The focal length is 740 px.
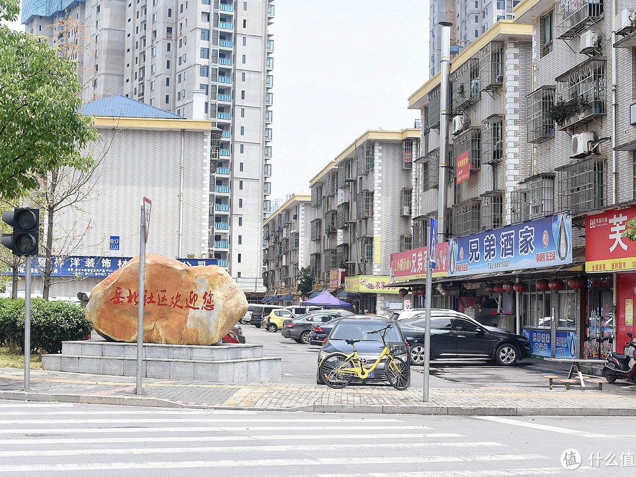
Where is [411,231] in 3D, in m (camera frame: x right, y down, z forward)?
(7.19, -0.51, 56.93)

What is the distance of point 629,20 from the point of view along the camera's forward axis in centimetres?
2217

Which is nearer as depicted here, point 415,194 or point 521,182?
point 521,182

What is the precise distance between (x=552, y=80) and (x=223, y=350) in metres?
18.2

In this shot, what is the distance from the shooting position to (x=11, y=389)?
1337cm

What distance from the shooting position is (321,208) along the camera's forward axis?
3093 inches

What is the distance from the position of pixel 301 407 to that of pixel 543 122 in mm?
19212

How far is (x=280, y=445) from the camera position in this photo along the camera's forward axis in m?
8.60

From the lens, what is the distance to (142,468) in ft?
23.1

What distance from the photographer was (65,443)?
8.37 meters

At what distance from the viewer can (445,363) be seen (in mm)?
25326

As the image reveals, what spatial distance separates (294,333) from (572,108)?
1876cm

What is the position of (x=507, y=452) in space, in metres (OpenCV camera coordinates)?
(2.21, 2.49, 8.62)

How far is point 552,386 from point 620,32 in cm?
1161

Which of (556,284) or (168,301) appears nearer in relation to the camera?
(168,301)

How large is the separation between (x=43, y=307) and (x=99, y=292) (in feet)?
9.78

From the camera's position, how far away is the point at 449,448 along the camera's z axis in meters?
8.78

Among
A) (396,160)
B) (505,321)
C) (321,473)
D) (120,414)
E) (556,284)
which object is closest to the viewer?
(321,473)

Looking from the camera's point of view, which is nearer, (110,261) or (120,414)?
(120,414)

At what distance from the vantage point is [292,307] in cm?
5256

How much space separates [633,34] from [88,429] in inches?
741

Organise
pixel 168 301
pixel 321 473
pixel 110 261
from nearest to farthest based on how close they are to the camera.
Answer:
pixel 321 473 < pixel 168 301 < pixel 110 261

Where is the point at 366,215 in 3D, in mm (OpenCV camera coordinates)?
(3799, -1821, 58075)
